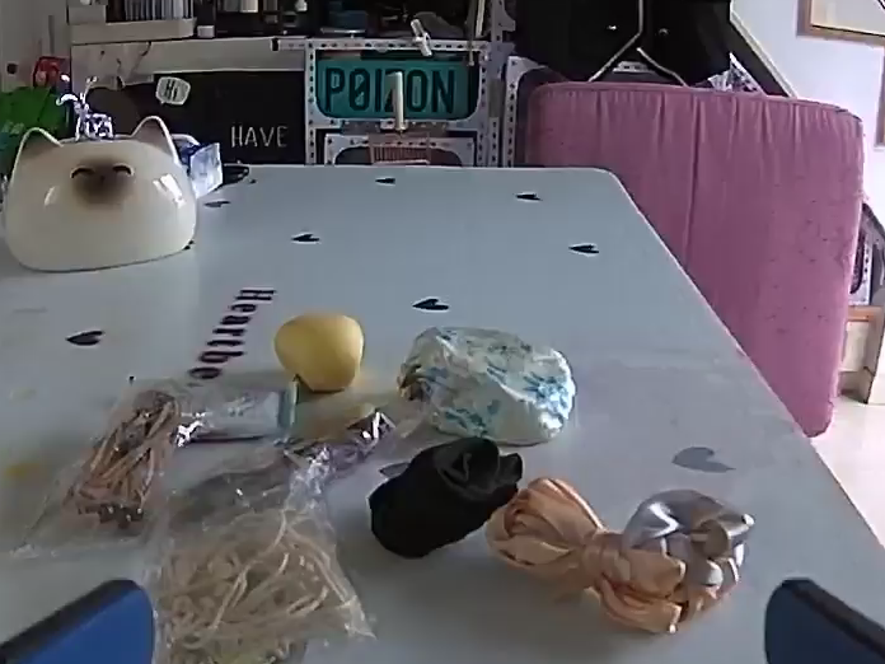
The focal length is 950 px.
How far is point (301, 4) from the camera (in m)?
2.041
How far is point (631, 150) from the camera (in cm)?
187.3
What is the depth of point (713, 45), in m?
1.896
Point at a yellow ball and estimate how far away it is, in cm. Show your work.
Pixel: (315, 346)
Edges: (276, 352), (363, 352)
Size in pixels = 363 - 276 = 87 px
Physical size ≈ 5.1 cm
Distance = focal length · physical size / size in pixels = 950 · 5.1 / 87 = 55.7 cm
